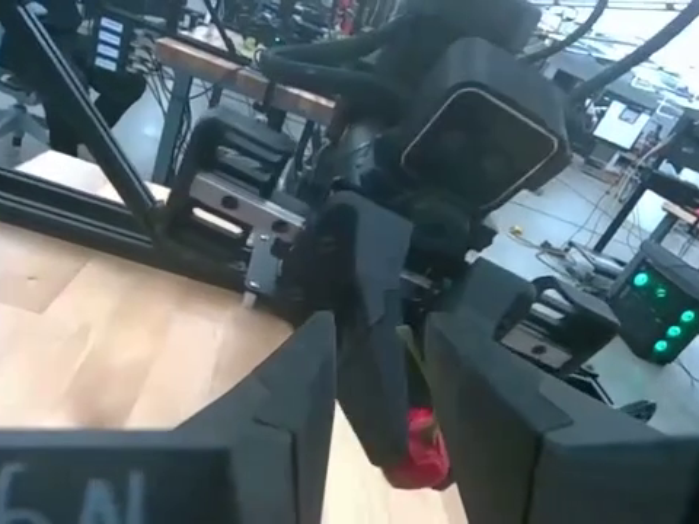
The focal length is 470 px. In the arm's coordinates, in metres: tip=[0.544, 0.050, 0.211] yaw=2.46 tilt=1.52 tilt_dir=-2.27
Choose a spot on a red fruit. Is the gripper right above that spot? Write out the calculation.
Red fruit: at (417, 446)
Going straight down, the gripper lands: below the image
Offset right in the image ~ 0.027 m
Offset up in the image ~ 0.006 m
Image right, in the arm's axes = (cos(yaw), sin(yaw)) = (cos(2.46), sin(2.46)) = (-0.777, 0.630)
Image up, in the arm's axes = (-sin(yaw), cos(yaw)) = (-0.630, -0.777)
Move = offset right * image right + offset up * image up = 0.027 * (-0.777, 0.630) + 0.006 * (-0.630, -0.777) = (-0.025, 0.012) m
Target = tip + move = (0.544, 0.050) + (-0.025, 0.012) = (0.519, 0.062) m
Distance to move = sqrt((-0.025)**2 + 0.012**2) = 0.028 m
Lined up (within 0.02 m)? 0.028 >= 0.02, so no
